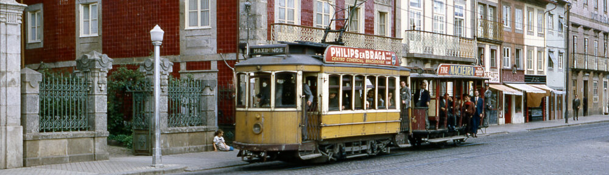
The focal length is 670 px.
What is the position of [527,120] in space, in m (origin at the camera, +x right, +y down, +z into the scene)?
(13.13, 1.96, 39.62)

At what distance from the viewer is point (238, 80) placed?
50.1 feet

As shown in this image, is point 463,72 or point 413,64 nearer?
point 463,72

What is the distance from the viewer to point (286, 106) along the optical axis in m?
14.7

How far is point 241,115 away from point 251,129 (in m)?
0.51

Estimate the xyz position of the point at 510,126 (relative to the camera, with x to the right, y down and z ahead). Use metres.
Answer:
(10.64, 2.03, 34.69)

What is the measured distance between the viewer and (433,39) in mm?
31203

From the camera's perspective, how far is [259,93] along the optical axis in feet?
48.6

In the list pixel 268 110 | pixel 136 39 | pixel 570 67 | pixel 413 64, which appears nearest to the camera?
pixel 268 110

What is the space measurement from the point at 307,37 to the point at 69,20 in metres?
9.76

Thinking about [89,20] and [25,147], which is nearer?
[25,147]

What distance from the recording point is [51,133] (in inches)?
607

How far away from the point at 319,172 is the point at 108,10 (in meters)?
14.2

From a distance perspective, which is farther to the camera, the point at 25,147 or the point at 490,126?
the point at 490,126

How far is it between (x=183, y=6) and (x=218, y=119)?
14.2 ft

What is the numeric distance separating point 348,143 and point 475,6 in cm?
2160

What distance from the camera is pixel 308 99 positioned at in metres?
14.8

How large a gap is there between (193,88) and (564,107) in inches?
1302

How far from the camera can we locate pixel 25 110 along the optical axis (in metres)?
15.0

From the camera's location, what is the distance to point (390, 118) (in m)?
17.5

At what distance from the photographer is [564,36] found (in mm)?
45562

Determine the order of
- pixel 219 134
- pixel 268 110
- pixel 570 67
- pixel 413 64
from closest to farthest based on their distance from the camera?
pixel 268 110 < pixel 219 134 < pixel 413 64 < pixel 570 67

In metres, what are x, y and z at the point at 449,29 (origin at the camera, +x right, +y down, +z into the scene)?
(7.21, -2.90, 33.50)
